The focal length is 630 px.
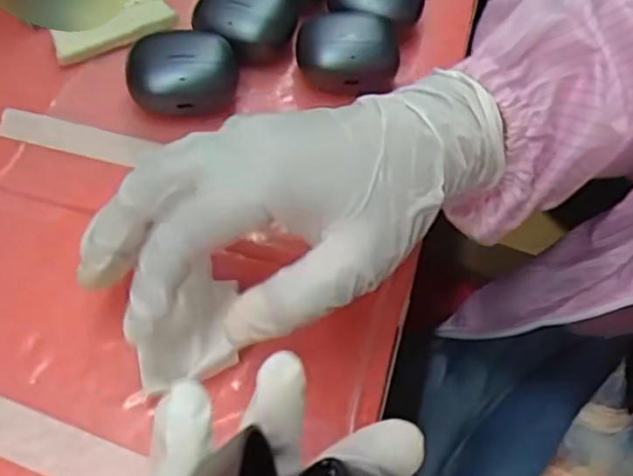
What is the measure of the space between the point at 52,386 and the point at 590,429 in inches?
8.35

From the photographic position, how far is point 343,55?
0.338m

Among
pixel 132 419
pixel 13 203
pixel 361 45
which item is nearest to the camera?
pixel 132 419

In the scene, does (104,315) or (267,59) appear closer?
(104,315)

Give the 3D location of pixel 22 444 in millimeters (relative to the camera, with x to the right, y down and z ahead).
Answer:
(-109, 76, 234)

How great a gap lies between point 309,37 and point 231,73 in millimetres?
52

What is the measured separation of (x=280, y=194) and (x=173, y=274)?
46mm

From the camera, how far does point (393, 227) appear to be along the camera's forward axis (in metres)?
0.221

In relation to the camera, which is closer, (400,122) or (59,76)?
(400,122)

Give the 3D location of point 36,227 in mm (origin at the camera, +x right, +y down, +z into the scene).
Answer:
(-128, -5, 291)

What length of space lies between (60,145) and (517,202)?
22.3cm

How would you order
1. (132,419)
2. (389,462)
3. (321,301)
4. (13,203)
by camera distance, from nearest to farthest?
(389,462) → (321,301) → (132,419) → (13,203)

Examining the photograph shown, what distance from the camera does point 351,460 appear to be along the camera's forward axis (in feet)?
0.555

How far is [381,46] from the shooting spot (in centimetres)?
34.8

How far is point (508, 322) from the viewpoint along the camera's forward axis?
364mm

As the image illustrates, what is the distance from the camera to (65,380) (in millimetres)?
250

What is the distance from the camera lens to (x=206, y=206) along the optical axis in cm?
21.3

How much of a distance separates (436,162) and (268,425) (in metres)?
0.115

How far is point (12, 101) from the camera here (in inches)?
13.13

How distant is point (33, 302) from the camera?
0.879 ft

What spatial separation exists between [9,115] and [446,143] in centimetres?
22.6

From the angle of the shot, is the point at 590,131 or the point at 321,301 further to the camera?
the point at 590,131

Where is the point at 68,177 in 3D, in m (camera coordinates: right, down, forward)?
(-0.120, -0.029, 0.307)
